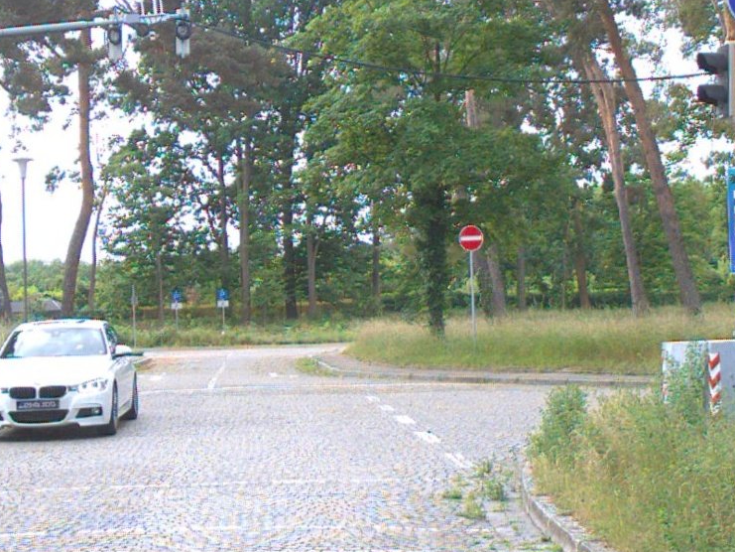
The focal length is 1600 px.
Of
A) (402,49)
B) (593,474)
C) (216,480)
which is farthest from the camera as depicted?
(402,49)

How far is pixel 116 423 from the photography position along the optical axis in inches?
818

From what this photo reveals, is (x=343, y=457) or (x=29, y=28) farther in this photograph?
(x=29, y=28)

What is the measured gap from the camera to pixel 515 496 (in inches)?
522

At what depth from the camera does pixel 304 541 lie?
10.8 m

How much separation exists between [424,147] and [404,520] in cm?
2903

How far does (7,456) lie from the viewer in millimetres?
18490

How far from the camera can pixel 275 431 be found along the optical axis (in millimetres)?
20874

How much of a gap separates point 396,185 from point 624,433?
31620 millimetres

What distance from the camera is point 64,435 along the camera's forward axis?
21188 mm

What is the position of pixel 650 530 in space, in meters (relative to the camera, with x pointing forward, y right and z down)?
(9.62, 1.69, 1.45)

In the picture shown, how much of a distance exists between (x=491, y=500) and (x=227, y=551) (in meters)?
3.28

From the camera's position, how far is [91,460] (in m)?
17.2

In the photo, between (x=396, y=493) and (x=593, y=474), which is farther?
(x=396, y=493)

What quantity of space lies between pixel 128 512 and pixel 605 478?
3.75m

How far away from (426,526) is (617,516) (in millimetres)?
1987

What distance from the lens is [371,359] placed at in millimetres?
47277

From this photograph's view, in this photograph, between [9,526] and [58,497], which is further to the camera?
[58,497]

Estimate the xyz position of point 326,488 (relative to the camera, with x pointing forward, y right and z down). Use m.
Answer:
(13.93, -0.36, 1.77)

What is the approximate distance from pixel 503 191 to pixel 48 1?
1421cm

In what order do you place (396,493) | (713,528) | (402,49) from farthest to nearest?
(402,49) > (396,493) > (713,528)

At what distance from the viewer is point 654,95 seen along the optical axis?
35.8m

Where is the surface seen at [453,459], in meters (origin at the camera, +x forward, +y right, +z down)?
(16.57, 0.89, 1.80)
